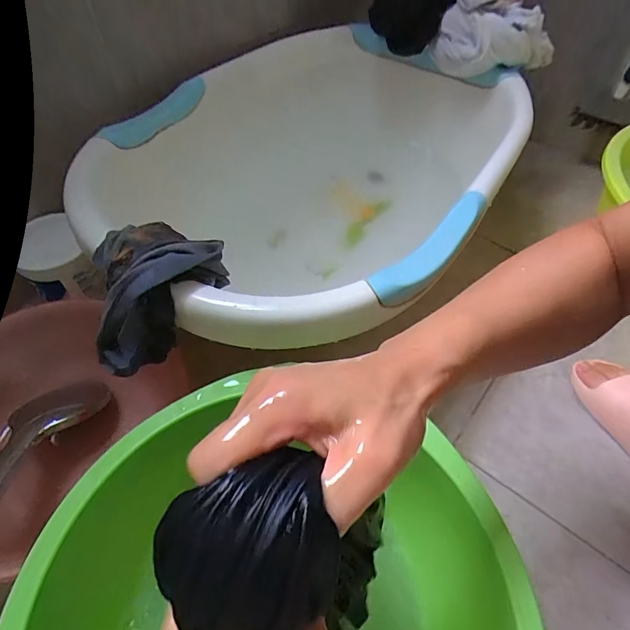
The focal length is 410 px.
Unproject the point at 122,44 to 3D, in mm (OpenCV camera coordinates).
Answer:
(-305, -428, 655)

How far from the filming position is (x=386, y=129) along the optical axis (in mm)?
901

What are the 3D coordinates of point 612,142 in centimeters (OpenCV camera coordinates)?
(49.4, -28.7, 68.7)

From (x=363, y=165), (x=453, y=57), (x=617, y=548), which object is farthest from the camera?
(x=363, y=165)

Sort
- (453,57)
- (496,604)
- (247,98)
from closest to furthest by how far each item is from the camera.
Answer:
(496,604), (453,57), (247,98)

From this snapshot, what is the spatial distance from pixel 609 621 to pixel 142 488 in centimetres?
49.6

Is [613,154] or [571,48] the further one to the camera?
[571,48]

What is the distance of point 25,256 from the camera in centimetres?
53.9

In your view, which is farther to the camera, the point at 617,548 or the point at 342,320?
the point at 617,548

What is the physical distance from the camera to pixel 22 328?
53.5 cm

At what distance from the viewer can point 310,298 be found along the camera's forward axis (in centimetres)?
39.2

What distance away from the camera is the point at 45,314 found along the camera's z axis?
54.2 centimetres

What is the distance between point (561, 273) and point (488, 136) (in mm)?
703

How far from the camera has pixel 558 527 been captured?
1.609 ft

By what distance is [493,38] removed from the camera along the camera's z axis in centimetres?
65.9

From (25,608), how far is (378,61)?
92.9 centimetres

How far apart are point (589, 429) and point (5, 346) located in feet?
2.528

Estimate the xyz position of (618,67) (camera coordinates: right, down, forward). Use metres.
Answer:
(0.680, -0.554, 0.927)

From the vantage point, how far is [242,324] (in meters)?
0.389

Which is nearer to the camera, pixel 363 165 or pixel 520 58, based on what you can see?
pixel 520 58

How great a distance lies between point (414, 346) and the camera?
0.218 m

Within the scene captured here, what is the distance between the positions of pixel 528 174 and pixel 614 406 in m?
0.567

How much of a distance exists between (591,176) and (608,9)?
32.5cm
